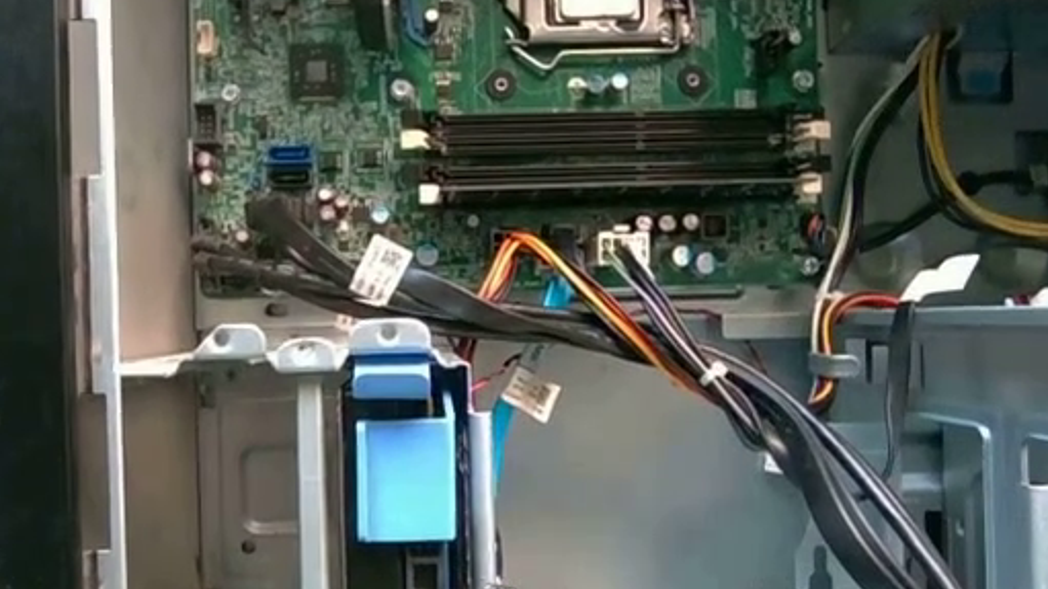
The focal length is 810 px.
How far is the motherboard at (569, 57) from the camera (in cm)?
31.4
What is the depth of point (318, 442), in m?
0.18
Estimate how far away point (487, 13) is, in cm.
31.3
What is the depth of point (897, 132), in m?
0.32
